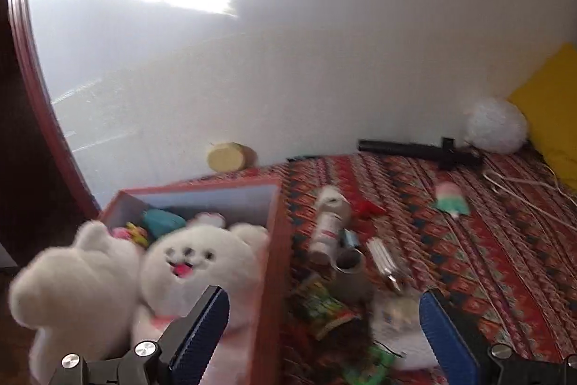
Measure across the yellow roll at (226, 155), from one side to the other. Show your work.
Physical size ≈ 7.5 cm
Edges: (226, 142), (226, 172)
Size in the image = 172 - 142 = 30 px
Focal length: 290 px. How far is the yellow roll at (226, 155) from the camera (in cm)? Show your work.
Distance = focal length × physical size / size in the image = 290 × 7.5 / 30 = 72.5 cm
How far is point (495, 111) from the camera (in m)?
0.611
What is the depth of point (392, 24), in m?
0.531
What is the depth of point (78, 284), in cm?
21.0
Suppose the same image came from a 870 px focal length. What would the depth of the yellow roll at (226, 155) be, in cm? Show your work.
Distance = focal length × physical size / size in the image = 870 × 7.5 / 30 = 217.5 cm
